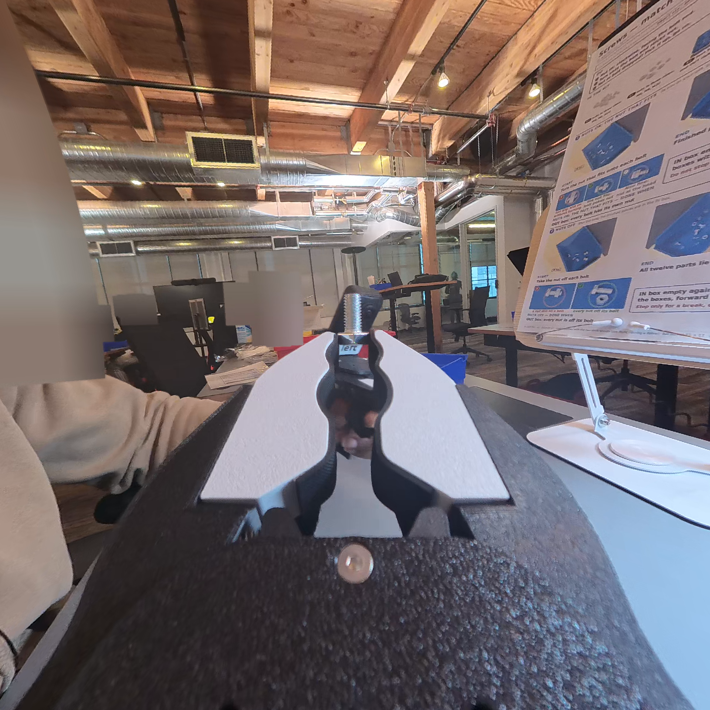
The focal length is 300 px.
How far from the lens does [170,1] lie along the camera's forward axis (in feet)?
7.306

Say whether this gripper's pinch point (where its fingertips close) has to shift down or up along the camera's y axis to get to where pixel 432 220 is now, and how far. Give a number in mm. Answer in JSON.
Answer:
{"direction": "up", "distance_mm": 2101}

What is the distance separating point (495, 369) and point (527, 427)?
364.1cm

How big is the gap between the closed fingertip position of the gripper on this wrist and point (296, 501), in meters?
0.088

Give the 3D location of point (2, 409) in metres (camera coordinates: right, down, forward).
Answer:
(-0.307, 0.047, 0.259)

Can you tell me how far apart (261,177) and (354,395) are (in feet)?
13.482

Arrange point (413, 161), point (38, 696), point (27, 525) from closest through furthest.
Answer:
point (38, 696), point (27, 525), point (413, 161)

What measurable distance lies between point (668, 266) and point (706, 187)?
0.256 feet

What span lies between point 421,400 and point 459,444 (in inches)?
0.71

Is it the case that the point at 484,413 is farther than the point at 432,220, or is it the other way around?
the point at 432,220

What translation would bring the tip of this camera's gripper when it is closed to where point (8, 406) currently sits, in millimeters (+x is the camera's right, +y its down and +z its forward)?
(-344, 59, 152)

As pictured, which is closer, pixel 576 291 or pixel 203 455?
pixel 203 455

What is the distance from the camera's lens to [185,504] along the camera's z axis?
62mm

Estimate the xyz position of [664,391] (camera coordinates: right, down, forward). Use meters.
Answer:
(1.663, 0.194, 1.599)

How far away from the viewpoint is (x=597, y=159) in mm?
410

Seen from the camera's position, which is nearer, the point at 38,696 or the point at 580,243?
the point at 38,696

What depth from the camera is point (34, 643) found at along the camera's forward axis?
24.2cm

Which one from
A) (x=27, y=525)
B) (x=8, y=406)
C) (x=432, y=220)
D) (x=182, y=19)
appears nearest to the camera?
(x=27, y=525)

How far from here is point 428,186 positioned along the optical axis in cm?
453.8

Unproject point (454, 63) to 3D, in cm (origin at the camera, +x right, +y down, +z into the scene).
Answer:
(105.9, -310.2, 316.5)

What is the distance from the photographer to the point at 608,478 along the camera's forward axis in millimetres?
345

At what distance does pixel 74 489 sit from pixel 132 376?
162.9 cm

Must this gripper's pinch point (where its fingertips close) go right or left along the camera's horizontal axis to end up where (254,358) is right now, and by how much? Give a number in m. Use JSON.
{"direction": "left", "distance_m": 0.468}

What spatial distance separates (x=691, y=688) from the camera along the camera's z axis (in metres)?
0.166

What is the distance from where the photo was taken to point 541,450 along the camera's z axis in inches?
16.81

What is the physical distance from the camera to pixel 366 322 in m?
0.321

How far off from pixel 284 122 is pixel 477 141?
268.5 centimetres
